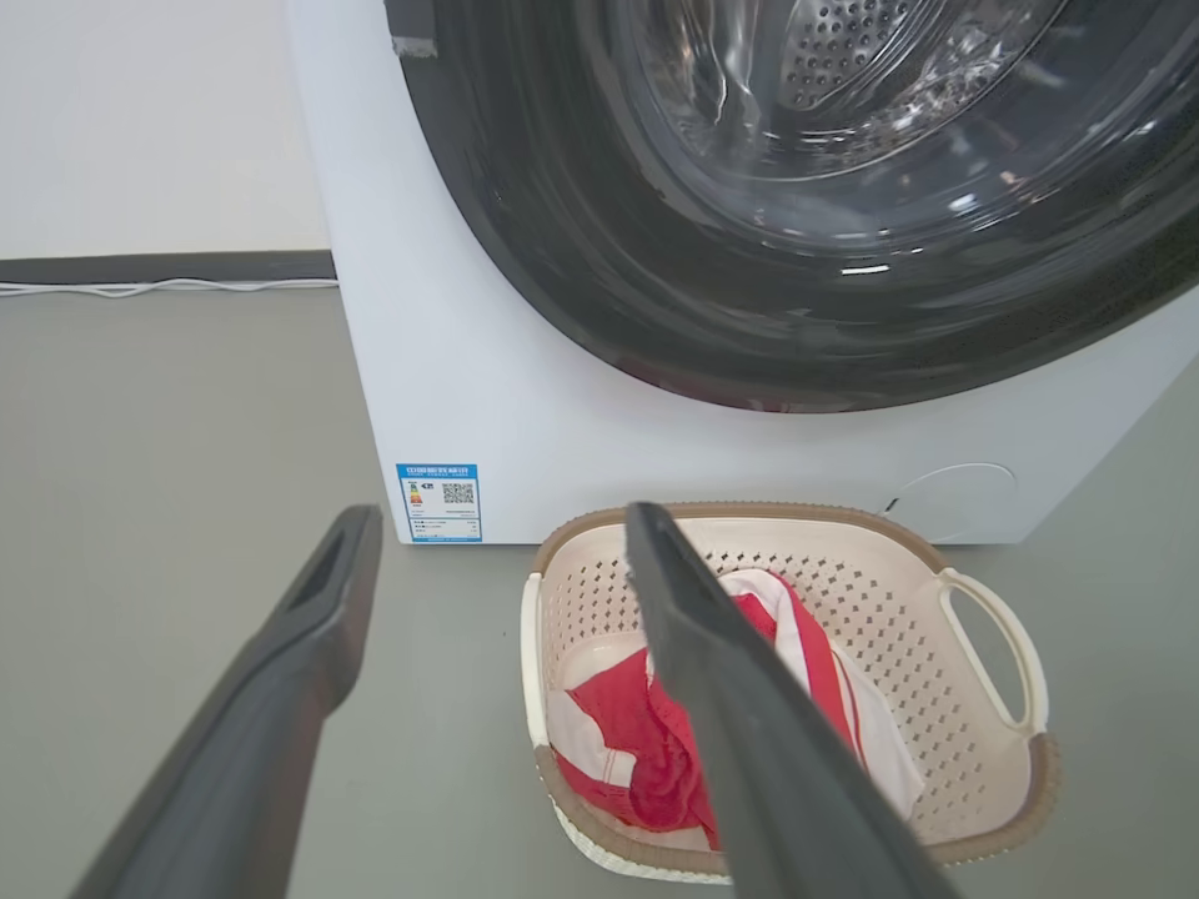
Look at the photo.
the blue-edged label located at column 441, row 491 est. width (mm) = 63
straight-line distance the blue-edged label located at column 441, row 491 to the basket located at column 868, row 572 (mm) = 331
